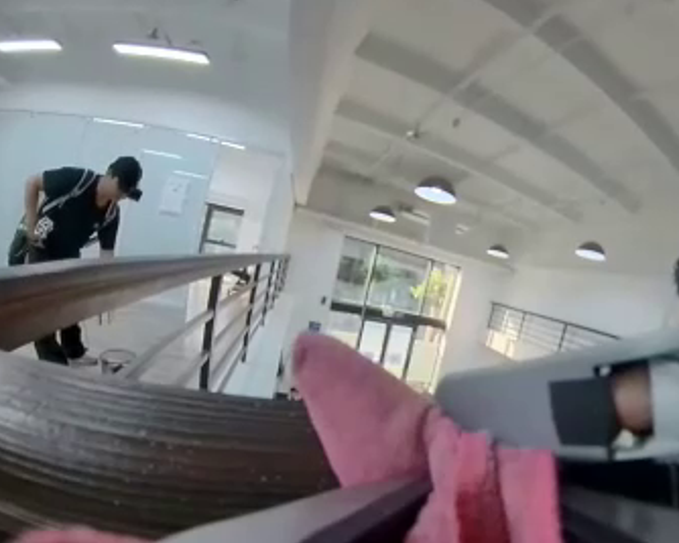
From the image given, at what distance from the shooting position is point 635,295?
12.092 ft

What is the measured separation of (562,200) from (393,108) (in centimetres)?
377.6

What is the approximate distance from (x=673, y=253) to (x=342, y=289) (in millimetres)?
7002

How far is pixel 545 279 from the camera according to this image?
5931 millimetres

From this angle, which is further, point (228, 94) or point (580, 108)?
point (228, 94)

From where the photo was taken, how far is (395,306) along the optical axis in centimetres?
770.1

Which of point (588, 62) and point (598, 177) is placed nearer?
point (588, 62)

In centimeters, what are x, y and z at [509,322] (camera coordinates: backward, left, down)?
(-654.1, -406.0, 118.7)

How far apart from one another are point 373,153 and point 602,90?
14.147 ft

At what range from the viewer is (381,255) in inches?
299.39

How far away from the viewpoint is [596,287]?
456.1cm

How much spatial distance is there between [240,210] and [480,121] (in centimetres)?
519.3

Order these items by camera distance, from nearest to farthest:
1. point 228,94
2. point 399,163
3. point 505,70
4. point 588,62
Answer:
point 588,62 → point 505,70 → point 228,94 → point 399,163

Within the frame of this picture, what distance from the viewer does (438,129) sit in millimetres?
4506

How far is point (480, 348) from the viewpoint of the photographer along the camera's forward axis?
7181mm

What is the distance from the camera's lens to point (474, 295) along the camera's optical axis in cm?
742.9

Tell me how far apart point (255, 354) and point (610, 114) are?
464.8 cm

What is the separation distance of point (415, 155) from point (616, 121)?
3478mm

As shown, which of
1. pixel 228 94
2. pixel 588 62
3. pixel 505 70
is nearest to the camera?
pixel 588 62

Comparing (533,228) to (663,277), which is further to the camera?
(533,228)

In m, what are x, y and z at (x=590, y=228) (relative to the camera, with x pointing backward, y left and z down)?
(-4.875, -5.004, -1.102)

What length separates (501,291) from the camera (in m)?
7.173

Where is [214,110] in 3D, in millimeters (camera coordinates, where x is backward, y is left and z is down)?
(-4208, 1798, -2165)
